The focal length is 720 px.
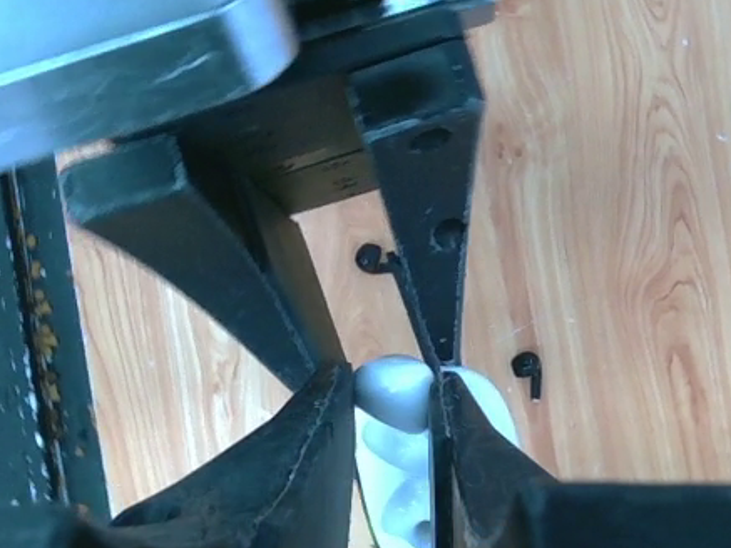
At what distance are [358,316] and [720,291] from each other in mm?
227

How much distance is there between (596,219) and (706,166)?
79 mm

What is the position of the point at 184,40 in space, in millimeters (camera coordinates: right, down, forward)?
(-17, -22, 70)

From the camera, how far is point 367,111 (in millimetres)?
117

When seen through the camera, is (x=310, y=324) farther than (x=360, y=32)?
Yes

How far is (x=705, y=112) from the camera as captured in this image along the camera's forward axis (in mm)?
439

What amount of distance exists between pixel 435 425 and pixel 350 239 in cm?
33.3

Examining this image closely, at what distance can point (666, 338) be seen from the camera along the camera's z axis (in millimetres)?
435

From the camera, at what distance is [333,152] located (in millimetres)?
159

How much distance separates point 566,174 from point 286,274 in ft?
1.033

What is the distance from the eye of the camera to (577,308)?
437mm

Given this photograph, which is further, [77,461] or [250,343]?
[77,461]

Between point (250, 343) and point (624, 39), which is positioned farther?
point (624, 39)

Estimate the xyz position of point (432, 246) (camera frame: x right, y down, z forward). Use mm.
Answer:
(14, -6, 152)

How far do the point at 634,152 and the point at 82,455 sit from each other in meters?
0.395

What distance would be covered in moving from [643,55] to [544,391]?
0.220 metres

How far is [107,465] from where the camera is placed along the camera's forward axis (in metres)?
0.443

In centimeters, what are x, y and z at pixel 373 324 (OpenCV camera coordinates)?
(0.6, 3.2, 44.1)

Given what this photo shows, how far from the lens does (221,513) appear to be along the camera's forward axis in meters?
0.076

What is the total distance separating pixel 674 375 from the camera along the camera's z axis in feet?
1.423

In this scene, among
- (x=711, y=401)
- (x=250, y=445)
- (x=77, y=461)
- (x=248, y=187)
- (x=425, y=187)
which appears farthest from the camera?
(x=77, y=461)

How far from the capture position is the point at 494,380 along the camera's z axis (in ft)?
1.435

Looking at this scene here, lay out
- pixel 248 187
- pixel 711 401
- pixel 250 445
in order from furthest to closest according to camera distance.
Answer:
pixel 711 401 → pixel 248 187 → pixel 250 445
